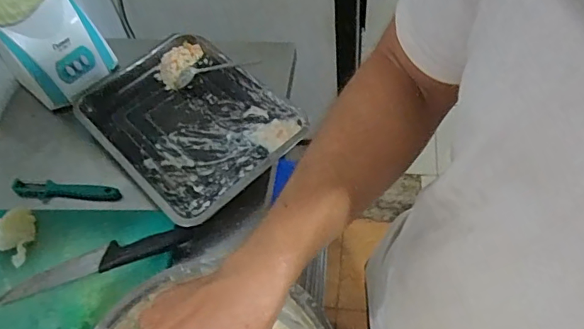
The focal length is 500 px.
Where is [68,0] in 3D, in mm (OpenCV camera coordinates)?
(-354, -259, 789)

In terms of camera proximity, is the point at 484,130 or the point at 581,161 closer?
the point at 581,161

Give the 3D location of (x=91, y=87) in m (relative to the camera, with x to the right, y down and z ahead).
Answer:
(-0.338, -0.129, 0.842)

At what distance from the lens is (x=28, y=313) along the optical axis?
646mm

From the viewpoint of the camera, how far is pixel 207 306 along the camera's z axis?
1.098ft

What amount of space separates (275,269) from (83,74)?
0.625 meters

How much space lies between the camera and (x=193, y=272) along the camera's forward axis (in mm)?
571

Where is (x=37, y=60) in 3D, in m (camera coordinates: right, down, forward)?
(-0.390, -0.159, 0.765)

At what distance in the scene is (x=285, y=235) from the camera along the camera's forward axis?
35.1cm

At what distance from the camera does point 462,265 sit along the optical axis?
29.5 centimetres

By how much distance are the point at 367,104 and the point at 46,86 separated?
24.55 inches

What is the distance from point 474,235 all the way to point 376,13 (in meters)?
1.799

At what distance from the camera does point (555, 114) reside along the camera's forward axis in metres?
0.202

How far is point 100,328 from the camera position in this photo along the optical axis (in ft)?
1.745

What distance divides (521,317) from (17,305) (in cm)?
63.2

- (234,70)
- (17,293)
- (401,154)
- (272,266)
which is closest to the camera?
(272,266)

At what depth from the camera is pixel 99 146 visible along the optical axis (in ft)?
2.582

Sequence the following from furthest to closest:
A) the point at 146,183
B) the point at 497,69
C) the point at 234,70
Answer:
the point at 234,70 → the point at 146,183 → the point at 497,69

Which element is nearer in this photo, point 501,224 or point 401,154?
point 501,224

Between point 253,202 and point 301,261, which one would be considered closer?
point 301,261

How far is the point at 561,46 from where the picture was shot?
0.649 ft

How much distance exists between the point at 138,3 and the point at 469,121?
1116 millimetres

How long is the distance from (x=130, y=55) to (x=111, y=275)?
39.7 centimetres
